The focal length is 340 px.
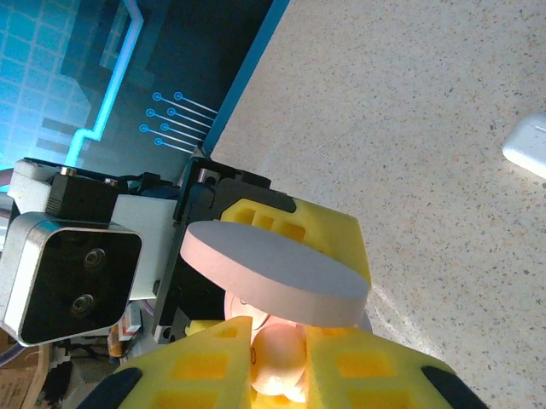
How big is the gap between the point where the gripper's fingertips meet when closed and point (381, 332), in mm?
309

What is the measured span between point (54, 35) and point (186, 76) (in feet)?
0.75

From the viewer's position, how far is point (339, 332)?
0.08 meters

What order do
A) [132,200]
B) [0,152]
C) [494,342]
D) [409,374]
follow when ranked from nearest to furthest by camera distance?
[409,374], [132,200], [494,342], [0,152]

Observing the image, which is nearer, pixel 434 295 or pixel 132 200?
pixel 132 200

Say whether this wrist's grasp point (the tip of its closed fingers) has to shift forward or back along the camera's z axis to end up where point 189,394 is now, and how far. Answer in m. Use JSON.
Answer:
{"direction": "back", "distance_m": 0.035}

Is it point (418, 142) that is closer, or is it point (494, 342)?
point (494, 342)

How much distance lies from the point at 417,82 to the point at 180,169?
1.886 ft

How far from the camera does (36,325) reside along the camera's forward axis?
0.11 metres

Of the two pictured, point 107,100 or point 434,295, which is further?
point 107,100

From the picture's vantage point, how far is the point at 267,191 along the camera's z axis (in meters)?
0.13

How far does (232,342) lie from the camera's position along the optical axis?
0.07 metres

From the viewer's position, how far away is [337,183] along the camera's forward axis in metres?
0.45

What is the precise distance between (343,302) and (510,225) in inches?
11.32

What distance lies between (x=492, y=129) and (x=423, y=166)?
0.235ft

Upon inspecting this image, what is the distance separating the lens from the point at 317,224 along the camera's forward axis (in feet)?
0.39

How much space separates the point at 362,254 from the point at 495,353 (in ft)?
0.80

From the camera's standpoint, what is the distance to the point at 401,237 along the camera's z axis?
0.37 metres

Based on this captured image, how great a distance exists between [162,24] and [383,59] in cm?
42.0

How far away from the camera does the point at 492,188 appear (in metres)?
0.31

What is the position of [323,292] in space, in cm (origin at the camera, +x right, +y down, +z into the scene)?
(1.1, 2.0, 7.7)

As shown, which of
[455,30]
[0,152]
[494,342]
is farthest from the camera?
[0,152]

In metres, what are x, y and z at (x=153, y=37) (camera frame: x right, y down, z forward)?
(-0.224, -0.319, 0.618)

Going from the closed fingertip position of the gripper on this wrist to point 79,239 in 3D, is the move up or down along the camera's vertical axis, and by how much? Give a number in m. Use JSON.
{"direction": "up", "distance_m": 0.023}

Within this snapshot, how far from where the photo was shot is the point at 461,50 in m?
0.35

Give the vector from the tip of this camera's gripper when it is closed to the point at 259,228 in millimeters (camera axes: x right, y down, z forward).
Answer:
(-6, -28, 18)

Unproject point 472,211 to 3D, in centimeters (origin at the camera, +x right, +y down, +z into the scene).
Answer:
(18.9, 0.4, 31.7)
